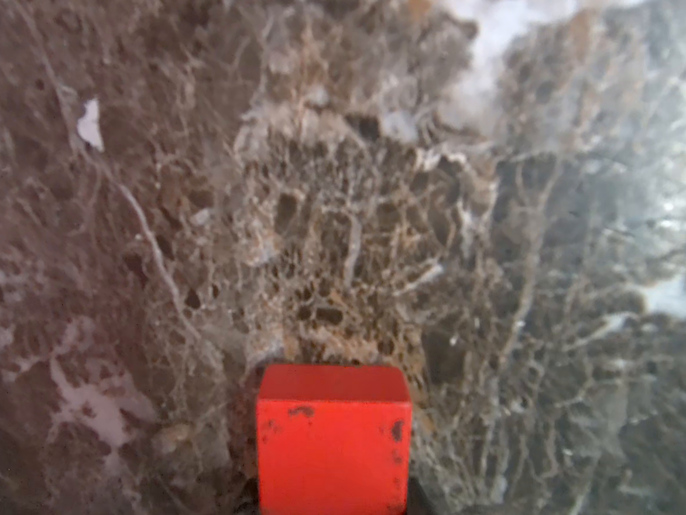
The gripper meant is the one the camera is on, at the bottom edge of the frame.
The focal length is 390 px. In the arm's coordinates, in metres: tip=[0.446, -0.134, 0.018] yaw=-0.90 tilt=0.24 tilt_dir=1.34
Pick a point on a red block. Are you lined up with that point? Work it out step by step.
Red block: at (333, 469)
Spot straight below the gripper: (334, 498)
Offset right in the picture ≈ 0.001 m
Offset up in the picture ≈ 0.018 m
Picture right, in the arm's axes = (cos(yaw), sin(yaw)) = (cos(-0.90), sin(-0.90)) = (0.622, -0.783)
Picture up, in the arm's axes = (-sin(yaw), cos(yaw)) = (0.783, 0.622)
Move = offset right · picture right + offset up · picture up = 0.001 · (0.622, -0.783) + 0.018 · (0.783, 0.622) = (0.015, 0.010) m
New position = tip + move = (0.446, -0.134) + (0.015, 0.010) = (0.461, -0.124) m
Distance to move = √(0.015² + 0.010²) = 0.018 m
Lined up (within 0.02 m)? 0.018 < 0.02, so yes
